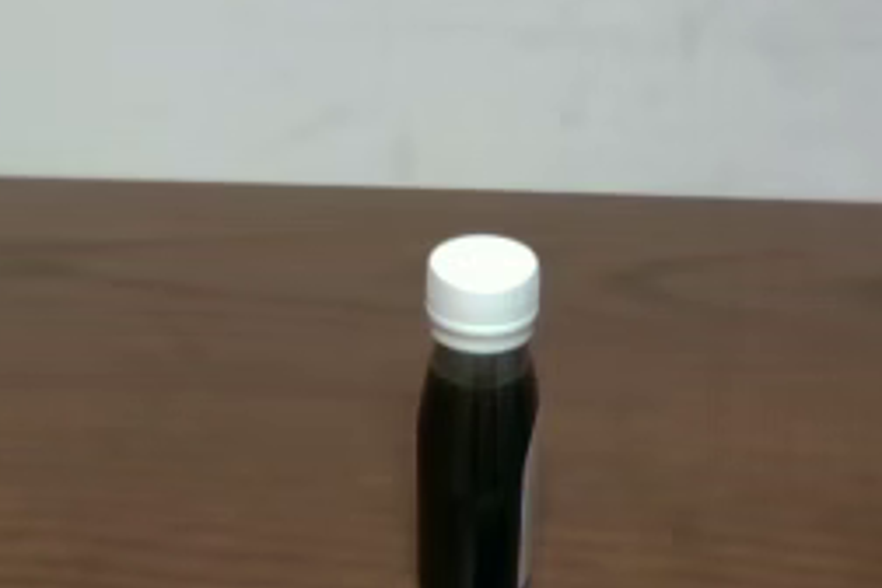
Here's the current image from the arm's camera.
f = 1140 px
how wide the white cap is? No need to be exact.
3 centimetres.
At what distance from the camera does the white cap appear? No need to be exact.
29 centimetres.
